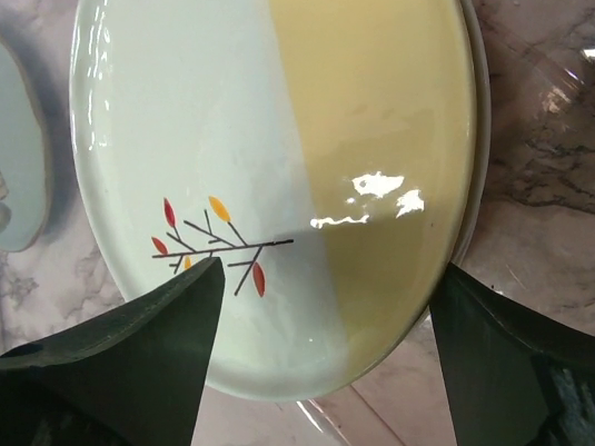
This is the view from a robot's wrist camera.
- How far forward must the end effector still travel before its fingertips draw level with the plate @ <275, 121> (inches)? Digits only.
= 1.9
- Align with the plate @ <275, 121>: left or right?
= left
